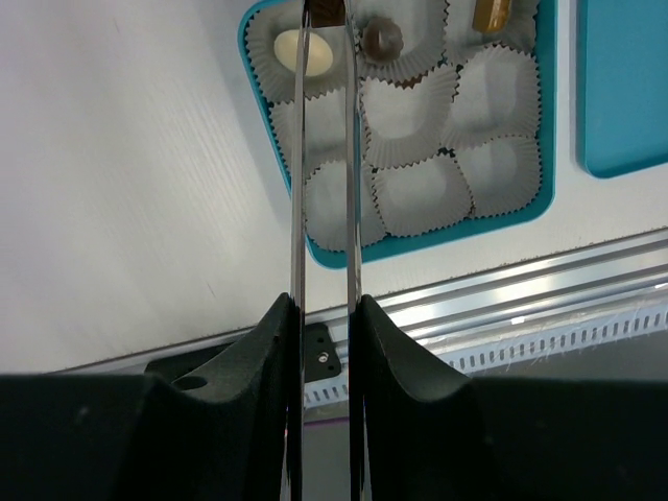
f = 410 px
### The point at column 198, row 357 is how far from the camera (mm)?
approx. 425 mm

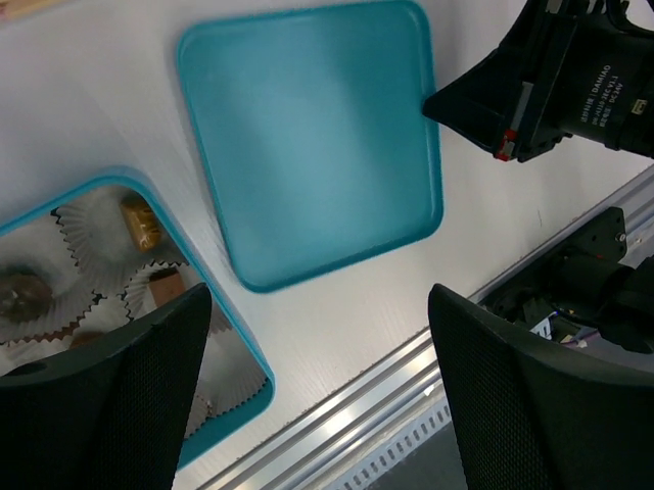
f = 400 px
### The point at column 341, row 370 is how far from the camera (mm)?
approx. 367 mm

